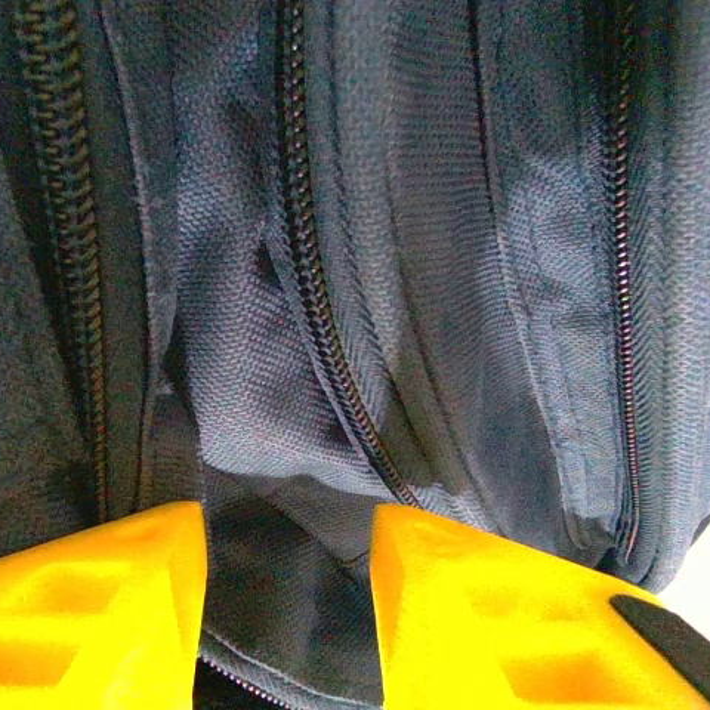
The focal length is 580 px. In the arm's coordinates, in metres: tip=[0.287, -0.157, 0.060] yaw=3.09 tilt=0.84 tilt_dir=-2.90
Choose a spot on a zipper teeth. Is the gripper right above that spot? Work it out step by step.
Zipper teeth: at (45, 25)
Where the gripper would land: (228, 499)
Gap right in the picture: about -0.029 m
Gap up in the picture: about 0.072 m
Picture right, in the arm's axes = (cos(yaw), sin(yaw)) = (cos(3.09), sin(3.09)) = (-0.999, 0.052)
Picture up, in the arm's axes = (-sin(yaw), cos(yaw)) = (-0.052, -0.999)
Move = gap right * picture right + gap up * picture up = -0.029 * (-0.999, 0.052) + 0.072 * (-0.052, -0.999) = (0.025, -0.073) m
New position = tip + move = (0.287, -0.157) + (0.025, -0.073) = (0.312, -0.230) m
Length of the move = sqrt(0.025^2 + (-0.073)^2) = 0.077 m
Lined up (within 0.02 m)? 0.077 >= 0.02, so no
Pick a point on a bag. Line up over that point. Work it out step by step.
Bag: at (295, 265)
Where the gripper would land: (228, 499)
Gap right in the picture: about 0.005 m
Gap up in the picture: about 0.043 m
Picture right, in the arm's axes = (cos(yaw), sin(yaw)) = (cos(3.09), sin(3.09)) = (-0.999, 0.052)
Picture up, in the arm's axes = (-sin(yaw), cos(yaw)) = (-0.052, -0.999)
Move = gap right * picture right + gap up * picture up = 0.005 * (-0.999, 0.052) + 0.043 * (-0.052, -0.999) = (-0.007, -0.043) m
New position = tip + move = (0.287, -0.157) + (-0.007, -0.043) = (0.280, -0.200) m
Length of the move = sqrt((-0.007)^2 + (-0.043)^2) = 0.044 m
Lined up before moving (within 0.02 m)? 0.044 >= 0.02, so no
